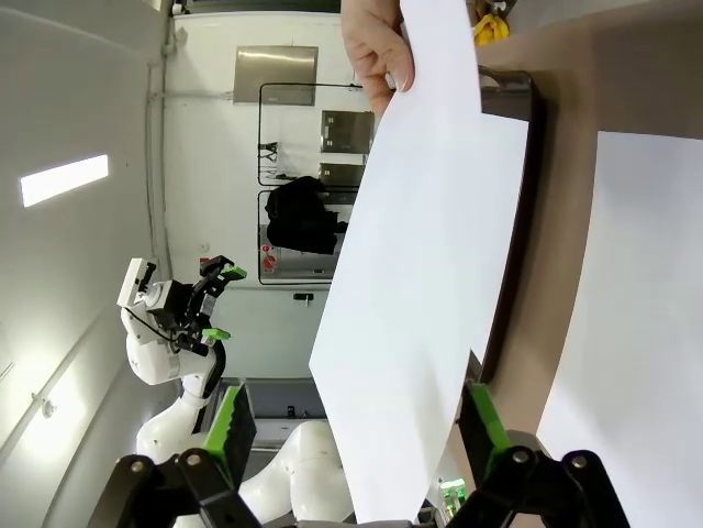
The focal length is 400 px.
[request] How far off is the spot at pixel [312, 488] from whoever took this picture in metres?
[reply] 0.7 m
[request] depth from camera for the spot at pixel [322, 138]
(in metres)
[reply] 3.9 m
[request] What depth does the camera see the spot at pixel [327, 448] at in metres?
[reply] 0.8 m
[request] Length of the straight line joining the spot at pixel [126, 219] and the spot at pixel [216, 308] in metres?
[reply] 1.8 m
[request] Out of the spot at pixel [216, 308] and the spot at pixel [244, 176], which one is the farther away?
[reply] the spot at pixel [216, 308]
